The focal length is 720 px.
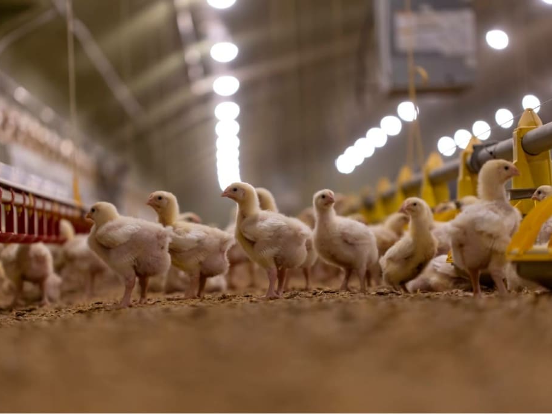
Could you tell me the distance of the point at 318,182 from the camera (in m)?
15.4

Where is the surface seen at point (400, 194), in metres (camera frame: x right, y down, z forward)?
(1.57, -0.16, 9.08)

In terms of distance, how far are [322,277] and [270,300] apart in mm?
3851

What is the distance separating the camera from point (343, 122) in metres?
17.7

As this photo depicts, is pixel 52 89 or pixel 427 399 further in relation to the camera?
pixel 52 89

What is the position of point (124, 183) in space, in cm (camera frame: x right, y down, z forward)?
(-455, -72, 2154)

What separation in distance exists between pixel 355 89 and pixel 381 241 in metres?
12.7

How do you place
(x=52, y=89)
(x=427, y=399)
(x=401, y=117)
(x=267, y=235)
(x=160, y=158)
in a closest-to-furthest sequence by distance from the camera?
1. (x=427, y=399)
2. (x=267, y=235)
3. (x=401, y=117)
4. (x=52, y=89)
5. (x=160, y=158)

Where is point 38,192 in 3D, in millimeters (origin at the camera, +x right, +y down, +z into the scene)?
(-2041, -122, 6159)

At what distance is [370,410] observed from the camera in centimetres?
156

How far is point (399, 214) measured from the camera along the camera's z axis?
634cm

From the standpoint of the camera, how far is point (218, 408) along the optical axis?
1.64 meters

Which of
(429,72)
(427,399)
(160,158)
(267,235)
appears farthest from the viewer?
(160,158)

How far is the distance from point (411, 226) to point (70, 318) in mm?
2237

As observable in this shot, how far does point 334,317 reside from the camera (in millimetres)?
2596

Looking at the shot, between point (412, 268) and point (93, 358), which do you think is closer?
point (93, 358)

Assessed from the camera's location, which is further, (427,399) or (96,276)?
(96,276)

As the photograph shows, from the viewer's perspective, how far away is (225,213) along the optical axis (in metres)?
11.0

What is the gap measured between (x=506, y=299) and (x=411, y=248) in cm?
141

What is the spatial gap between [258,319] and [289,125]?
56.1 ft

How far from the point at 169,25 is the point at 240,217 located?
9801 mm

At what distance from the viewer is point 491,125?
567cm

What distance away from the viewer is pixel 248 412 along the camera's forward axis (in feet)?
5.28
